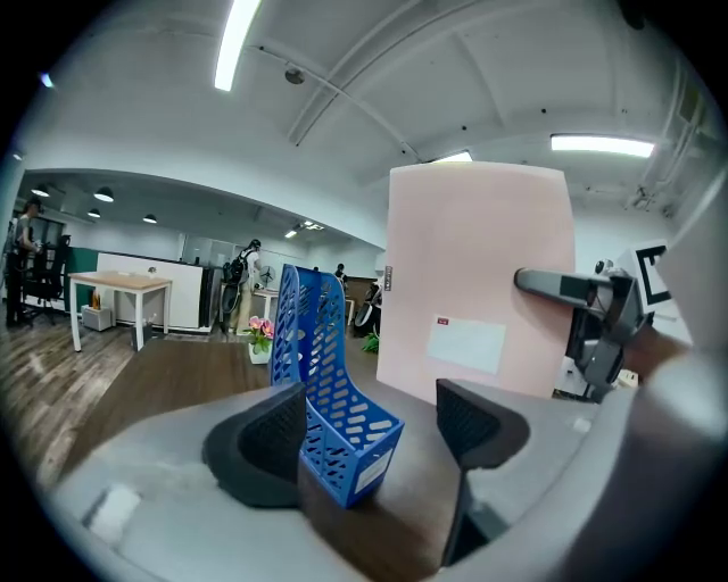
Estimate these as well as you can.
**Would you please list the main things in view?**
File holder, folder, flowers, tables, people, ceiling lights, grippers

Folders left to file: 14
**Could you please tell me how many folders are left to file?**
There are 14 folders left to file.

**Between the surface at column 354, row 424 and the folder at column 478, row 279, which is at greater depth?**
The surface at column 354, row 424 is the farther one.

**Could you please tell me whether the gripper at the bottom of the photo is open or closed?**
The gripper is open.

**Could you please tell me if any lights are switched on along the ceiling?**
Yes, there are lights switched on along the ceiling.

